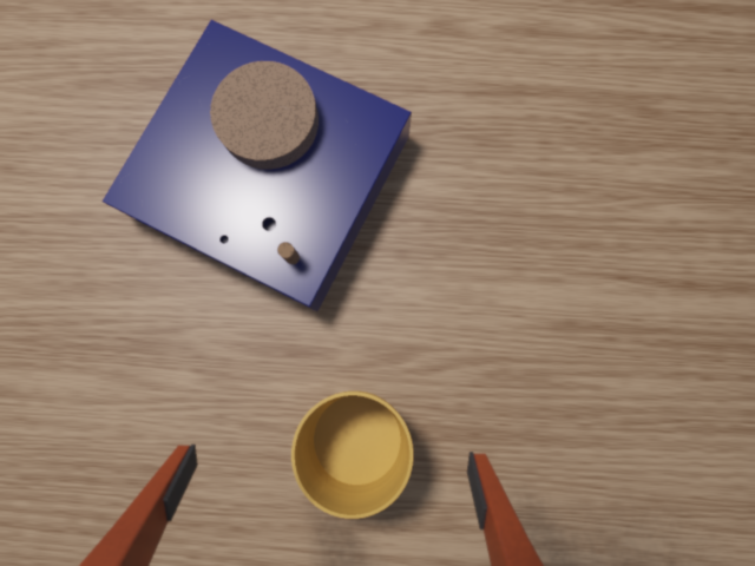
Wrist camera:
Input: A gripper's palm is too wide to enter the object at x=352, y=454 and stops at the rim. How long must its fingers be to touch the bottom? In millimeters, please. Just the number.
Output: 37
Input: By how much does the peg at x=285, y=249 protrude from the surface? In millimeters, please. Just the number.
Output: 16
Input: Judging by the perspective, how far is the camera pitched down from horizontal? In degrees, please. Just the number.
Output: 82
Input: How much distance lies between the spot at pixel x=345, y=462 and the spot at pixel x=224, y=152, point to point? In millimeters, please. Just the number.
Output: 158
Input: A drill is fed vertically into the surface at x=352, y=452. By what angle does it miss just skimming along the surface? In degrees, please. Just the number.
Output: 90
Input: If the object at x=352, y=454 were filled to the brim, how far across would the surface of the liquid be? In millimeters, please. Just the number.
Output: 47
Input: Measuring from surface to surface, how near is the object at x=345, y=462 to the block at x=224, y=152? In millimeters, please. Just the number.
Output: 41
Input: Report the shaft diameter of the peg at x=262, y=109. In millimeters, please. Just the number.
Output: 48
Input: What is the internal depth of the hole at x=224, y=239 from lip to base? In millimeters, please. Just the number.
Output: 5
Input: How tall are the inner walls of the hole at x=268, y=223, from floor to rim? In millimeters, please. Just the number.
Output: 8
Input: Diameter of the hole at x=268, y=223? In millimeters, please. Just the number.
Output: 7
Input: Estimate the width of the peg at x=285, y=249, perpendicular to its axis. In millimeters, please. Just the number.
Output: 7
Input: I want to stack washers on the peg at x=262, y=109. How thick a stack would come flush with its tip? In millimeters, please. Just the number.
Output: 12
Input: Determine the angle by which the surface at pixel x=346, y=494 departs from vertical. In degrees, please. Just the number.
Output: 5
